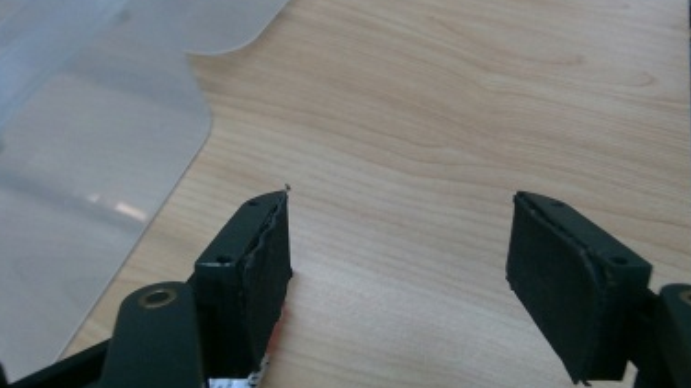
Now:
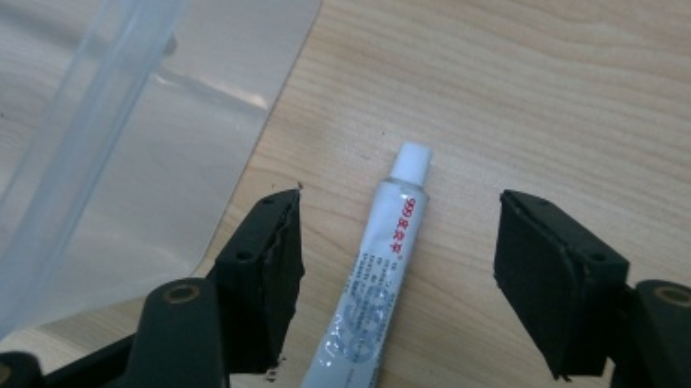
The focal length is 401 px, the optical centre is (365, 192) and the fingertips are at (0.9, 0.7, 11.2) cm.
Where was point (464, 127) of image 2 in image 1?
[330, 236]
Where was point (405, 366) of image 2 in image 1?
out of view
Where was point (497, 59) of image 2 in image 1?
[361, 177]
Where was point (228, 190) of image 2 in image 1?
[90, 303]
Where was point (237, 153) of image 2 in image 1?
[107, 266]
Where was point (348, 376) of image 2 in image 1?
out of view
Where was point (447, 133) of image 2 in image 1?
[314, 242]
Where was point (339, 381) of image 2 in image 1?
out of view
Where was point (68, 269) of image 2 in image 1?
out of view
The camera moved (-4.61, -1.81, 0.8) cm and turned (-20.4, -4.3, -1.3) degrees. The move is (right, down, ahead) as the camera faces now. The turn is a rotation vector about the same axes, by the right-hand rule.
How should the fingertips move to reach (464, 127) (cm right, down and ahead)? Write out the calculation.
Match in image 1: (330, 236)
Lens distortion: small
Corrected for the turn = (330, 236) rotated by (20.4, 4.3, 1.3) degrees = (361, 91)
Parallax in x = 361 - 464 = -103 px
Pixels from centre = 361 - 365 = -4 px
Depth = (focal length * move right - pixels from centre * move ahead) / parallax = (401 * (-4.61) - (-4) * 0.8) / (-103) = (-1848.61 - (-3.2)) / (-103) = -1845.41 / (-103) = 17.9 cm
Right of the camera = (x - centre x) * depth / focal length = (464 - 365) * 17.9 / 401 = 4.4 cm
Down from the camera = (y - centre y) * depth / focal length = (127 - 192) * 17.9 / 401 = -2.9 cm
From the fingertips = (right, down, depth) - fingertips = (4.4, -2.9, 17.9) - (0.9, 0.7, 11.2) = (3.5, -3.6, 6.7) cm
Between the fingers? no
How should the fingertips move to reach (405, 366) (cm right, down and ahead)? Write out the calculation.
Match in image 1: out of view, so can't triangulate
Depth by eye ≈ 16.8 cm
Right of the camera = (x - centre x) * depth / focal length = (405 - 365) * 16.8 / 401 = 1.7 cm
Down from the camera = (y - centre y) * depth / focal length = (366 - 192) * 16.8 / 401 = 7.3 cm
From the fingertips = (right, down, depth) - fingertips = (1.7, 7.3, 16.8) - (0.9, 0.7, 11.2) = (0.8, 6.6, 5.6) cm
Between the fingers? no
